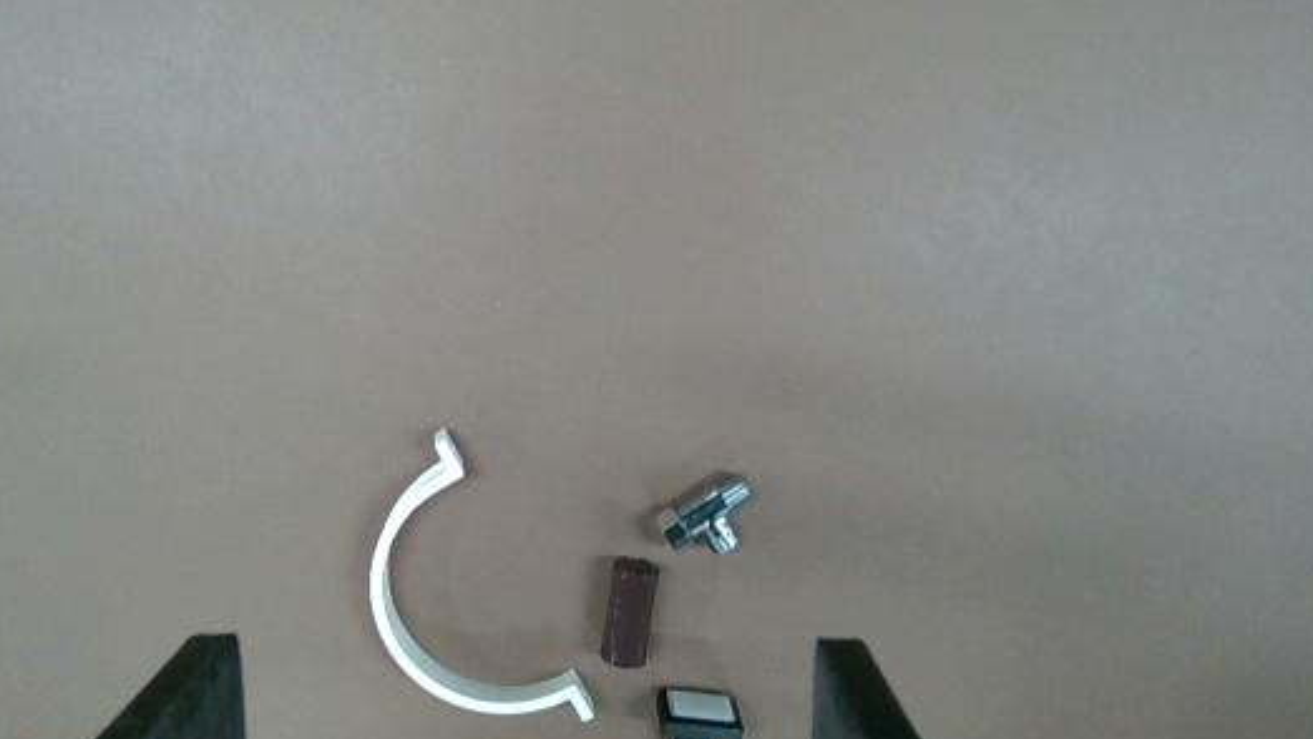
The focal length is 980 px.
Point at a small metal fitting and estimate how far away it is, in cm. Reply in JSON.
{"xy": [700, 514], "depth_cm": 59.1}
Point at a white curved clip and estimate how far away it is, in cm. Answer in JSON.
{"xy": [484, 697], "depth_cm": 60.2}
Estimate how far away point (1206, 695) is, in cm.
64.7
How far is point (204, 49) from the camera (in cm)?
56.1
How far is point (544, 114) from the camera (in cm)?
57.8
